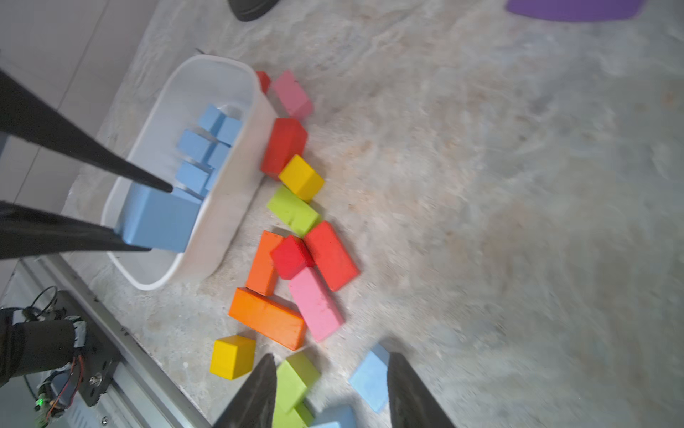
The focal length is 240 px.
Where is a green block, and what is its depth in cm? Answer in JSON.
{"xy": [288, 207], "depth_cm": 25.9}
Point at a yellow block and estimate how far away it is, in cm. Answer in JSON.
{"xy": [302, 180], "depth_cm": 24.3}
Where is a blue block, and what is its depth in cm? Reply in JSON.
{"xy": [157, 217], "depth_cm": 14.7}
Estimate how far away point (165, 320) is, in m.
0.32
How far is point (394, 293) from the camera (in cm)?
21.6
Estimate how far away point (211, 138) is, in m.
0.35
